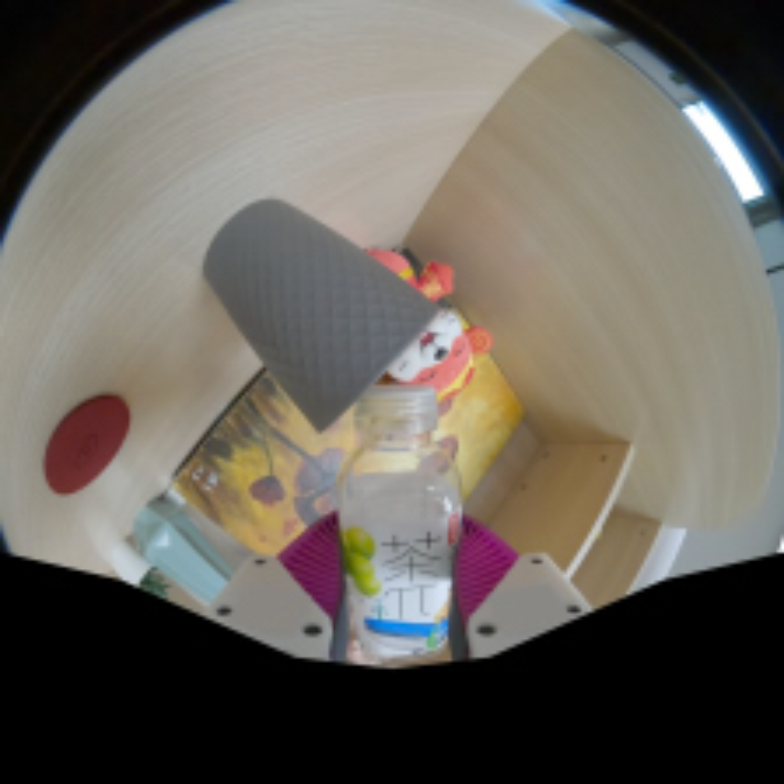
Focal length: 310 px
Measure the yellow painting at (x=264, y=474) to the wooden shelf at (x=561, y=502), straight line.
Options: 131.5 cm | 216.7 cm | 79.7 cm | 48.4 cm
48.4 cm

